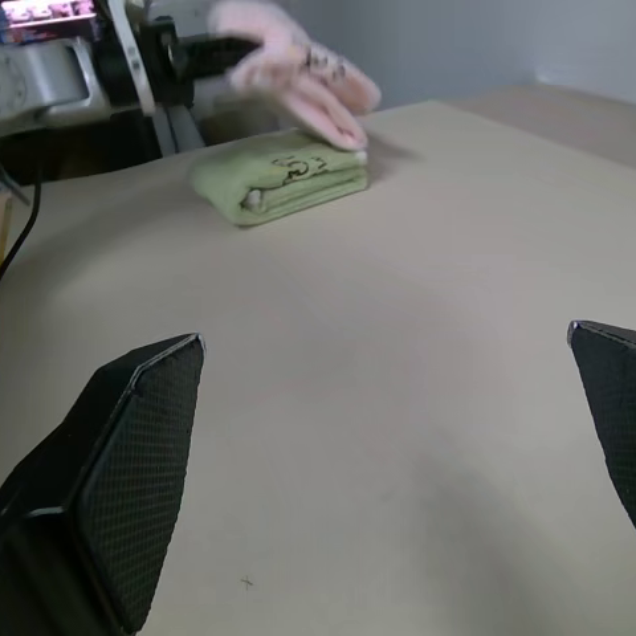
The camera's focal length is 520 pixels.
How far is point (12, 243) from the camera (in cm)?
49.9
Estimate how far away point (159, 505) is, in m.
0.08
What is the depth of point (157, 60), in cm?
42.1
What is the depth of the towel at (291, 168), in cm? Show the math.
True size ≈ 14.6 cm
Edges: (204, 198), (344, 151)
Size in pixels = √((344 - 204)² + (198 - 151)²) = 148 px
Distance from the camera = focal length · true size / size in pixels = 520 · 14.6 / 148 = 51.3 cm
